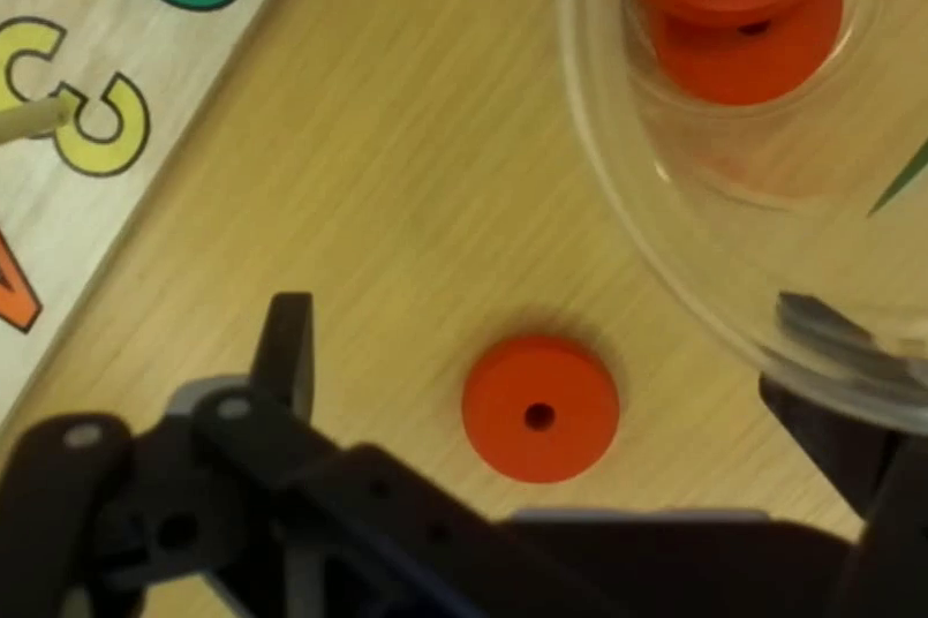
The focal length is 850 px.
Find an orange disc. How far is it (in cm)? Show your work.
Pixel: (541, 402)
Opposite edges: (462, 409), (619, 409)
Apparent span = 619 - 462 = 157 px
True span ≈ 3.7 cm
Depth = focal length · true span / apparent span = 850 · 3.7 / 157 = 20.0 cm
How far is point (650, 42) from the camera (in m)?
0.18
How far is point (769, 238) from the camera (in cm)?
19.5
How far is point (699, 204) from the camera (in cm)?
19.4
